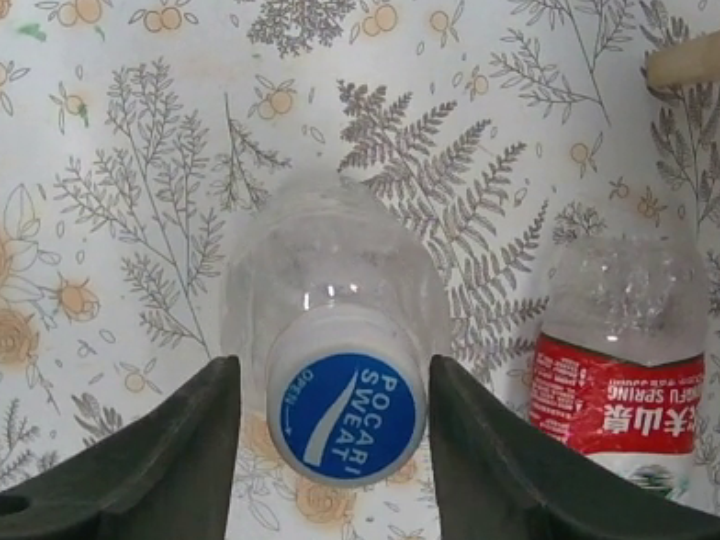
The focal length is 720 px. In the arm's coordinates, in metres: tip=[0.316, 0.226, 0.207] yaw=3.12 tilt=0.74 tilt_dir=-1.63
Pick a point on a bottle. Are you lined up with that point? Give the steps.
Bottle: pixel (623, 335)
Going straight down, the gripper lands at: (333, 372)
Gap right in the image ≈ 0.123 m
Gap up in the image ≈ -0.022 m (measured in the arm's xy plane; from this camera angle, the point appears above the landing spot)
Image right, in the arm's axes = (cos(yaw), sin(yaw)) = (cos(3.12), sin(3.12)) = (-1.000, 0.022)
Image up, in the arm's axes = (-sin(yaw), cos(yaw)) = (-0.022, -1.000)
Move = gap right * image right + gap up * image up = 0.123 * (-1.000, 0.022) + (-0.022) * (-0.022, -1.000) = (-0.123, 0.025) m
Target = tip + move = (0.316, 0.226) + (-0.123, 0.025) = (0.193, 0.251) m
Length of the move = sqrt((-0.123)^2 + 0.025^2) = 0.126 m
Lined up (within 0.02 m)? 0.126 >= 0.02, so no
